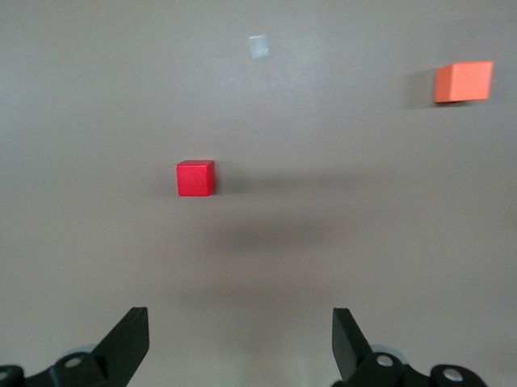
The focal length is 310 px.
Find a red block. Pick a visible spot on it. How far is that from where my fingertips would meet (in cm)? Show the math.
Where the fingertips would meet: at (241, 315), depth ~ 16.4 cm
Red block: at (196, 178), depth ~ 46.3 cm
Ahead = object depth - fingertip depth = 46.3 - 16.4 = 29.9 cm
Right of the fingertips ~ -8.5 cm
Down from the fingertips ~ -9.0 cm
Distance = sqrt(ahead**2 + right**2 + down**2) = sqrt(29.9**2 + (-8.5)**2 + (-9.0)**2) = 32.4 cm
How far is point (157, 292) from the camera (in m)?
0.570
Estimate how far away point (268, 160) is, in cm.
50.4
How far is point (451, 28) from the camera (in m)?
0.448
